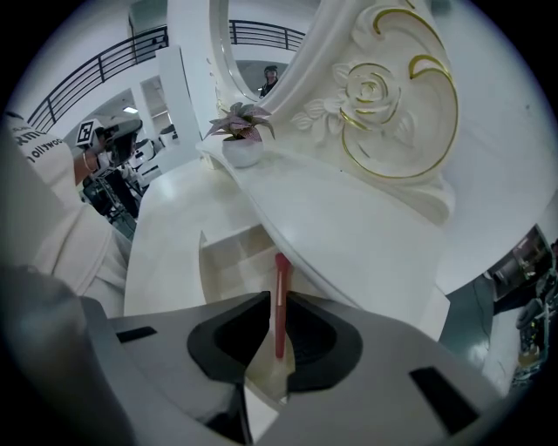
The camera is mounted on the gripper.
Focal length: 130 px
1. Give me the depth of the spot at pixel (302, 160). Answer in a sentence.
The image puts the spot at pixel (302, 160) at a depth of 19.2 cm.
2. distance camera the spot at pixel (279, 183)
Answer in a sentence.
The depth at the spot at pixel (279, 183) is 15.1 cm.
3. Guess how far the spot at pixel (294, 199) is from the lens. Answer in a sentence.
Looking through the camera, the spot at pixel (294, 199) is about 12.9 cm away.
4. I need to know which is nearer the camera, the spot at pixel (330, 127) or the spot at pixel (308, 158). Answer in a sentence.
Between the spot at pixel (330, 127) and the spot at pixel (308, 158), the one that comes first in depth is the spot at pixel (330, 127).
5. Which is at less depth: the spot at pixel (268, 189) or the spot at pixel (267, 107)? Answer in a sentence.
Comparing the spot at pixel (268, 189) with the spot at pixel (267, 107), the nearer to the camera is the spot at pixel (268, 189).
